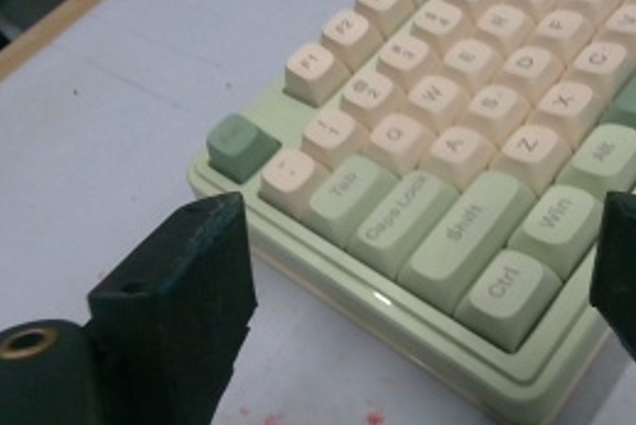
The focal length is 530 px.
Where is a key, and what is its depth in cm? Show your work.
Location: (470, 234)
Edges: (421, 296), (511, 180)
Apparent size = √((511 − 421)² + (296 − 180)²) = 147 px
True size ≈ 4.0 cm
Distance from the camera = focal length × true size / apparent size = 530 × 4.0 / 147 = 14.4 cm
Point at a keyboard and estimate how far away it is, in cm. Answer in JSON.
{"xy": [502, 92], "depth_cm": 16.0}
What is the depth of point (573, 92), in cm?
15.2
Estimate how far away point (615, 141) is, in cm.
14.1
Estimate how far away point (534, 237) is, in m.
0.13
